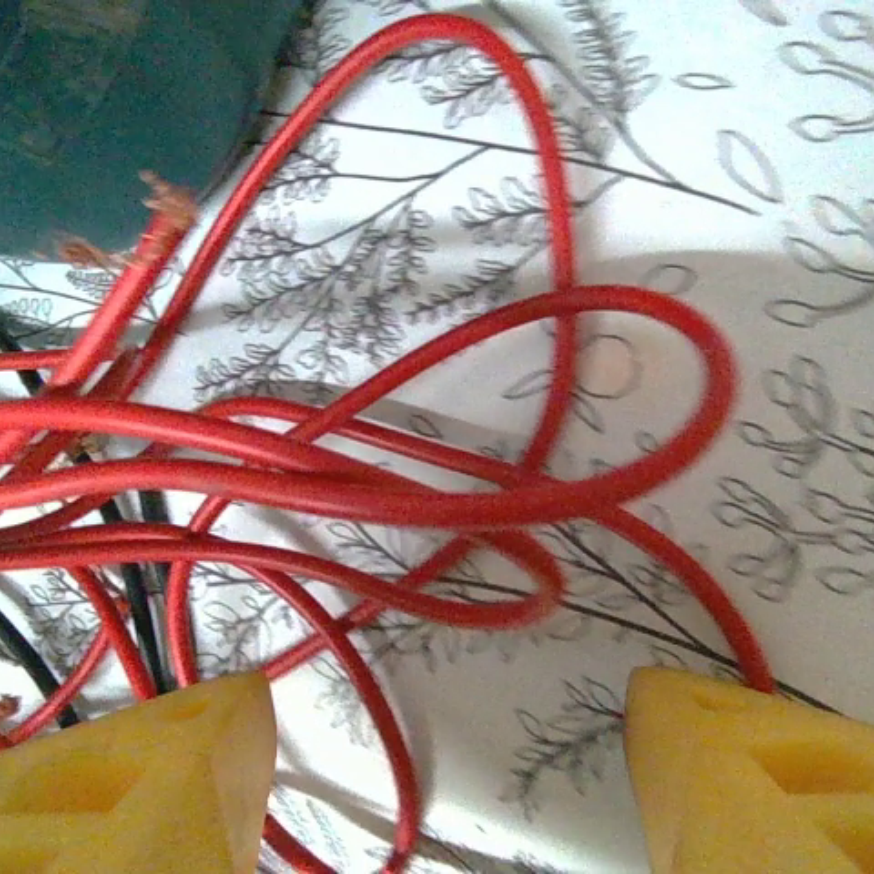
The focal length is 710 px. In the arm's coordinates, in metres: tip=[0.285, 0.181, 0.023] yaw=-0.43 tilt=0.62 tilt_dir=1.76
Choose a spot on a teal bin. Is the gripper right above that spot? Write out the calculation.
Teal bin: pixel (10, 117)
Where the gripper would land: (478, 685)
Gap right in the picture ≈ -0.037 m
Gap up in the picture ≈ 0.070 m
Picture right, in the arm's axes = (cos(yaw), sin(yaw)) = (cos(-0.43), sin(-0.43)) = (0.909, -0.417)
Picture up, in the arm's axes = (-sin(yaw), cos(yaw)) = (0.417, 0.909)
Move = gap right × picture right + gap up × picture up = -0.037 × (0.909, -0.417) + 0.070 × (0.417, 0.909) = (-0.004, 0.079) m
Target = tip + move = (0.285, 0.181) + (-0.004, 0.079) = (0.281, 0.260) m
Distance to move = √((-0.004)² + 0.079²) = 0.079 m
Lined up (within 0.02 m)? 0.079 ≥ 0.02, so no
